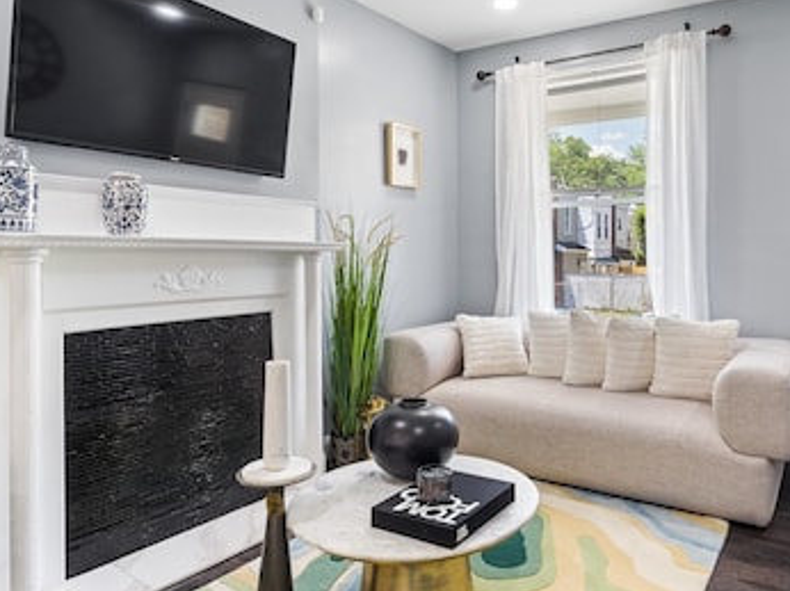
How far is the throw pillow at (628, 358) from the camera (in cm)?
320.9
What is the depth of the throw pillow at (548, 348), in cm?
352.3
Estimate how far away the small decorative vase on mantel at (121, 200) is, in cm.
212.5
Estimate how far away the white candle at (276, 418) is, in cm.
176.9
